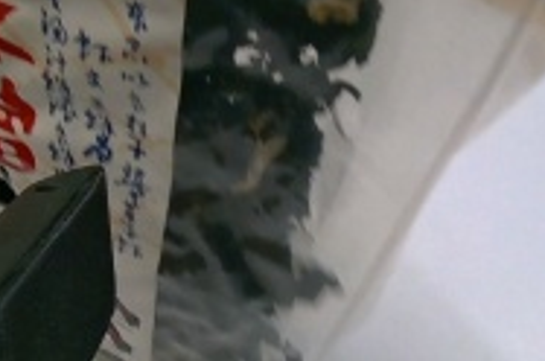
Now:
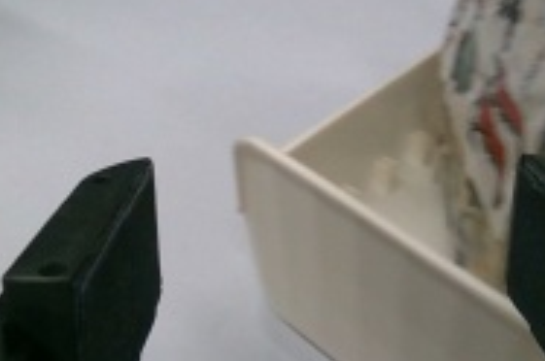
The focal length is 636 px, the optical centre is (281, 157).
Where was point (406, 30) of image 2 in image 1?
out of view
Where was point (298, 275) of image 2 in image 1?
out of view
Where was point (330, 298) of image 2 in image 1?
out of view
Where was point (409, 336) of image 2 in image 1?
out of view
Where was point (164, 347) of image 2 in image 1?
out of view
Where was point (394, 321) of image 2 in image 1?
out of view
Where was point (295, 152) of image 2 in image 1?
out of view
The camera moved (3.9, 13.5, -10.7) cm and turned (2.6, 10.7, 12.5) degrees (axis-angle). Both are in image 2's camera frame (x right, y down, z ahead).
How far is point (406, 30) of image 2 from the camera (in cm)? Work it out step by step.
Same point in image 1: out of view, so can't triangulate
Depth ~ 40.0 cm
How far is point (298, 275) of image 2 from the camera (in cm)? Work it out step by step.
Same point in image 1: out of view, so can't triangulate
Depth ~ 19.7 cm
